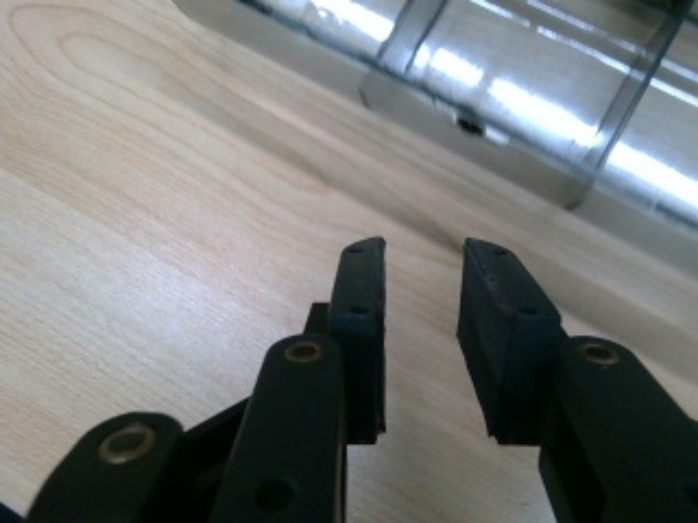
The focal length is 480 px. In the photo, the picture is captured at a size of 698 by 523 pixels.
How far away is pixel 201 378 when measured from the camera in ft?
0.483

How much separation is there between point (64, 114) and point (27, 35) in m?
0.031

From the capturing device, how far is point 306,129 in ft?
0.478

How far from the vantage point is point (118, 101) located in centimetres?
15.8

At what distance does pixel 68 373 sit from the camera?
15.6cm

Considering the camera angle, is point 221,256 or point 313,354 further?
point 221,256

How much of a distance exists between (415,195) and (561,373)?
80mm

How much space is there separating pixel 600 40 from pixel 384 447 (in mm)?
133

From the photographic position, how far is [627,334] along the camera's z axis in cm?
12.6

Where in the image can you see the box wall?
(533,140)

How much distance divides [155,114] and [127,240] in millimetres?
41

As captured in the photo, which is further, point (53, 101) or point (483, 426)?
point (53, 101)

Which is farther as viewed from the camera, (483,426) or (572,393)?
(483,426)

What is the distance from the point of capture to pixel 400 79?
140 mm

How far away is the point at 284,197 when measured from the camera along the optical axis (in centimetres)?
14.6

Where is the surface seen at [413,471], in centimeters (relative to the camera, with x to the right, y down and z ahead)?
(1.9, 6.0, 13.5)

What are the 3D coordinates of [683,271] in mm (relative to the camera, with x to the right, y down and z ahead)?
(93, 3, 124)

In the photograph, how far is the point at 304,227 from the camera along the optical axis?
0.472 ft
